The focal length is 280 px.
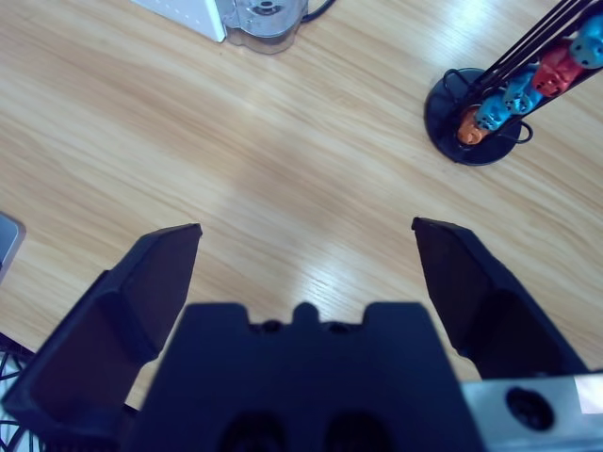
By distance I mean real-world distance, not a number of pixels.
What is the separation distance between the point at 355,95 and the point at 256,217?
6.87 inches

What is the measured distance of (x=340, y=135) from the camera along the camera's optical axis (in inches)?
12.09

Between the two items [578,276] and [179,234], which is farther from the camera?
[578,276]

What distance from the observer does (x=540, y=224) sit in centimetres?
31.6

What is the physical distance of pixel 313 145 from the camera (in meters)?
0.305

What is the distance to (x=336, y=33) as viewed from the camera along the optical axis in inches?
12.27

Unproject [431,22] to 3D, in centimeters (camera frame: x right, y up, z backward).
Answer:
(14.2, 25.1, -31.9)

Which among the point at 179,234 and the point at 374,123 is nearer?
the point at 179,234

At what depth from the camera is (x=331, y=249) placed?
0.300 metres

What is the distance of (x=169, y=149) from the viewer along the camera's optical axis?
294mm

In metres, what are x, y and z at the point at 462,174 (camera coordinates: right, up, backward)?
(0.172, 0.072, -0.314)

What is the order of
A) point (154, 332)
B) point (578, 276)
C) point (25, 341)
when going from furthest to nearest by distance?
point (578, 276) → point (25, 341) → point (154, 332)

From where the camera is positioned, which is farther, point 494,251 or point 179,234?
point 494,251

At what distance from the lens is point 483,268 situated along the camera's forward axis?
75 mm

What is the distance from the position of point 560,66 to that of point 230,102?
28.1cm

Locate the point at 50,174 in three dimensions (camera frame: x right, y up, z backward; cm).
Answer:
(-26.8, 6.7, -28.5)

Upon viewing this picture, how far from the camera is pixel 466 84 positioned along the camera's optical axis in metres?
0.306

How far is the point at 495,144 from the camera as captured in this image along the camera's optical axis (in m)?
0.308

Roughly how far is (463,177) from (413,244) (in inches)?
3.76

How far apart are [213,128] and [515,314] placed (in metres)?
0.308

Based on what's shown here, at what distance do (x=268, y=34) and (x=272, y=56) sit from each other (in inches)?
1.05

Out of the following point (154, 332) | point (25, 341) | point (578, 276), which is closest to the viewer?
point (154, 332)

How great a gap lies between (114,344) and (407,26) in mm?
400
